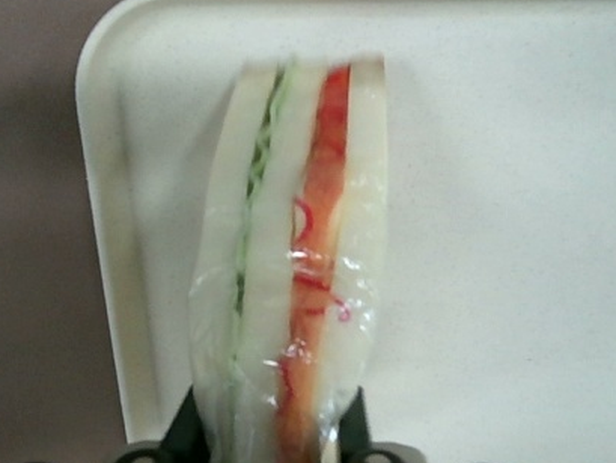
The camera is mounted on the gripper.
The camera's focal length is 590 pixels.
What depth does the camera see the spot at (401, 210) at? 218 mm
How far apart are the spot at (145, 166) and the spot at (243, 0) in real space, point to point? 66 mm
Which is more close to camera, the spot at (143, 162) or the spot at (330, 444)? The spot at (330, 444)
Camera-to-spot at (149, 231) range? 214 mm
From the camera, how far is the spot at (243, 0)? 191 mm
Does the spot at (271, 62) sit beyond the 300 mm mark from the camera? Write 1 for yes and 0 for no. 0
